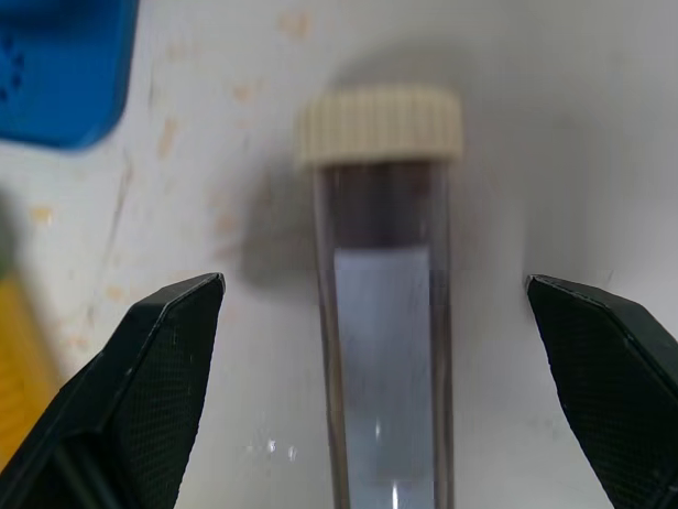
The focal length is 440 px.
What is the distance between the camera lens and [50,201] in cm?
12.1

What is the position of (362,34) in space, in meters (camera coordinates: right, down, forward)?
(0.006, -0.051, 0.100)

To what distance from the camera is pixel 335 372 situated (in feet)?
0.30

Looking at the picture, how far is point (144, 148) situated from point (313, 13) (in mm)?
56

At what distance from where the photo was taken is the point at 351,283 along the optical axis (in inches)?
3.33

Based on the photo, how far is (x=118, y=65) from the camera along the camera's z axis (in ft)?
0.35

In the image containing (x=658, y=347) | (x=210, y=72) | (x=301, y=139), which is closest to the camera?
(x=658, y=347)

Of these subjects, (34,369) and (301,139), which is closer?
(301,139)

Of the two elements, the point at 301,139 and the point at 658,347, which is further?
the point at 301,139

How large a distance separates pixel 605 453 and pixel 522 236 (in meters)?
0.05

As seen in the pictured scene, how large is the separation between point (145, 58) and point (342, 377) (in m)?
0.09

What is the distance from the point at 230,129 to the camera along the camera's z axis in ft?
0.36

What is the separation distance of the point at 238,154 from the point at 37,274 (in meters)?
0.07

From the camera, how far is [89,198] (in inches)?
4.71

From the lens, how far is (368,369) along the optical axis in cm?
8.8

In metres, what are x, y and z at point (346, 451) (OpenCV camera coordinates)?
(0.002, 0.042, 0.092)

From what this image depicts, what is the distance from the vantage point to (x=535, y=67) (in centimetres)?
9.5

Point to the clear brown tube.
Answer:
[385, 320]
